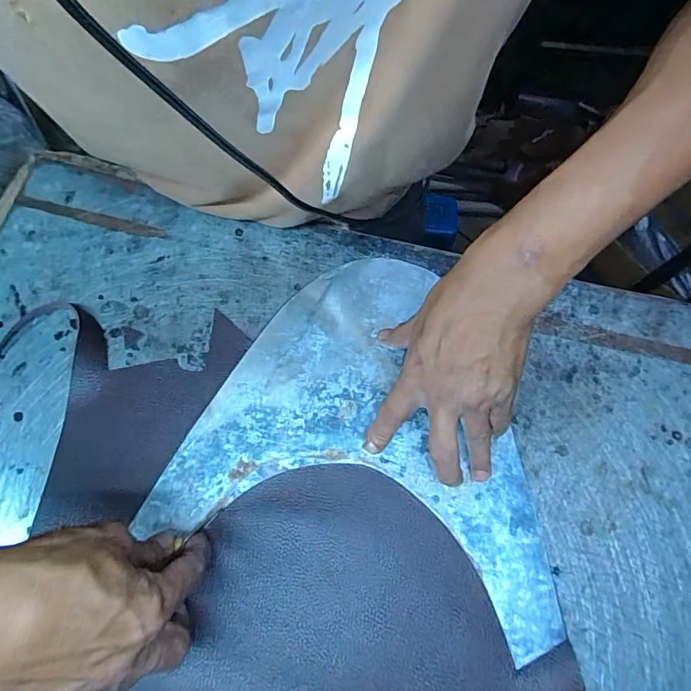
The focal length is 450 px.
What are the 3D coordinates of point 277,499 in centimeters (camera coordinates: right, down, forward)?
(-5.0, 11.5, 33.5)

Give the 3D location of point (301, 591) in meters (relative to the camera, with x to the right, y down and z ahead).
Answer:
(-0.031, 0.172, 0.314)

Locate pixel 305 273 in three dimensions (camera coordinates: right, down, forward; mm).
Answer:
(-36, -65, 403)

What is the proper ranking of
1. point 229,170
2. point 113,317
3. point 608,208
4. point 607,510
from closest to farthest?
point 608,208, point 229,170, point 607,510, point 113,317

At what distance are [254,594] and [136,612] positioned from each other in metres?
0.112

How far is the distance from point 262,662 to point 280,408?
170mm

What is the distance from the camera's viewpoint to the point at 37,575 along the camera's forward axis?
0.194 metres

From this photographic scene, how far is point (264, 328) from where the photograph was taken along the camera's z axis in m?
0.385

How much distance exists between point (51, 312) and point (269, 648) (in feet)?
1.024

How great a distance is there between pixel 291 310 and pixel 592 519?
11.41 inches

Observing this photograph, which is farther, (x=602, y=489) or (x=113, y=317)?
(x=113, y=317)

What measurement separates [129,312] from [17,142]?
135.3 centimetres

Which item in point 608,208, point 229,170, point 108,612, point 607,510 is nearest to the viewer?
point 108,612

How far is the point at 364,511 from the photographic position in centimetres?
33.7

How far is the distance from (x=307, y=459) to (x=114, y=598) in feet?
0.521

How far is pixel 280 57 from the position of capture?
0.687ft

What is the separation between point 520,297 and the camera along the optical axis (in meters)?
0.257

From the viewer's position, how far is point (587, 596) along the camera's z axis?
0.317 meters

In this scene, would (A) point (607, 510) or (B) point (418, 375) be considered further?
(A) point (607, 510)

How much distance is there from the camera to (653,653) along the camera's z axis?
30.4 cm

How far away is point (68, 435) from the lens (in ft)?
1.146

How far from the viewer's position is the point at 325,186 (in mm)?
323

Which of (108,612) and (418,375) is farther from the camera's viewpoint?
(418,375)
